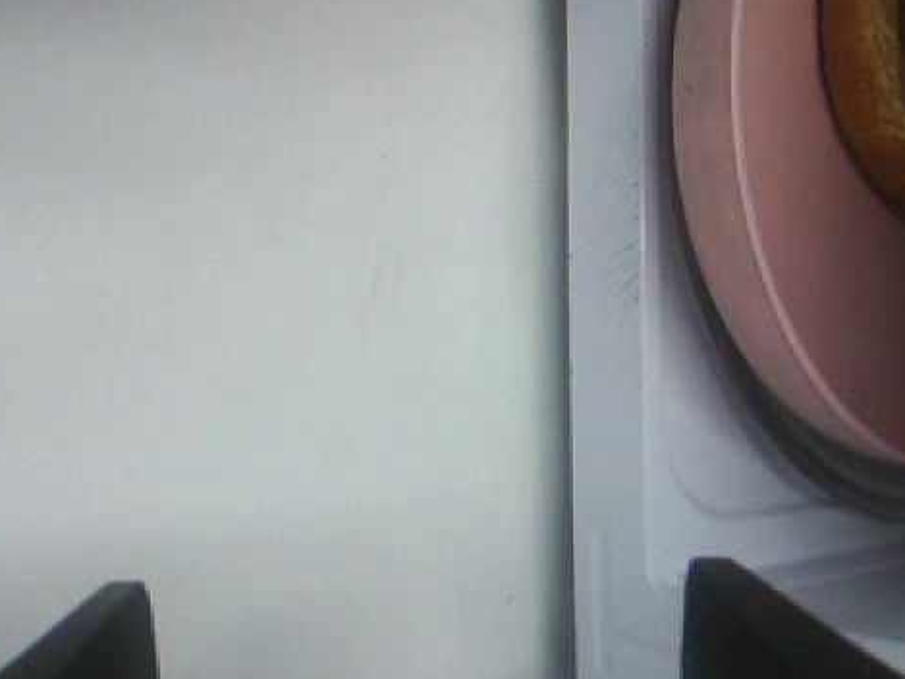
Question: Identify the direction, left or right, in which the microwave @ (x=867, y=583) must move to be horizontally centred in the picture.
A: left
B: right
Answer: A

Question: If the pink plate @ (x=877, y=315) were moved to the right, would it end up farther from the gripper?
A: Yes
B: No
Answer: A

Question: in the photo, does the pink plate @ (x=877, y=315) have to go down or up to get to the microwave @ (x=867, y=583)?
A: up
B: down
Answer: B

